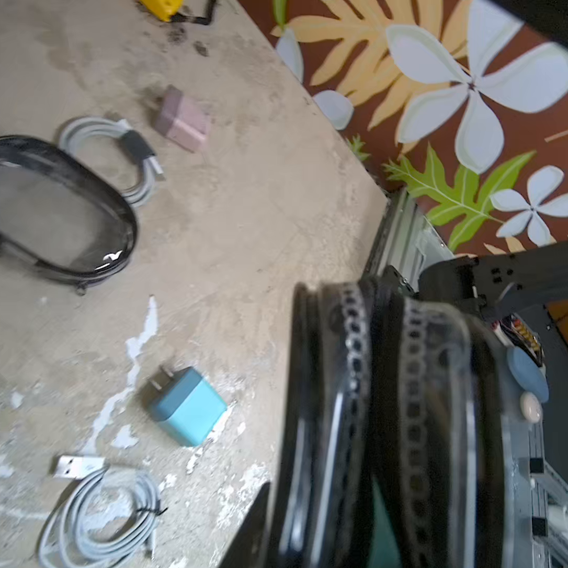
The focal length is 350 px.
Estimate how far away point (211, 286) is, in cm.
34.4
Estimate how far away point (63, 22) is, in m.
0.32
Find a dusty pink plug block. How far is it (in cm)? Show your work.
Pixel: (183, 122)
Opposite edges: (171, 139), (194, 102)
Size in pixels = sqrt((194 - 171)^2 + (139 - 102)^2) = 44 px
Actual size ≈ 4.3 cm
Distance from the camera = focal length * actual size / size in pixels = 350 * 4.3 / 44 = 34.2 cm
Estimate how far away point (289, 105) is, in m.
0.51
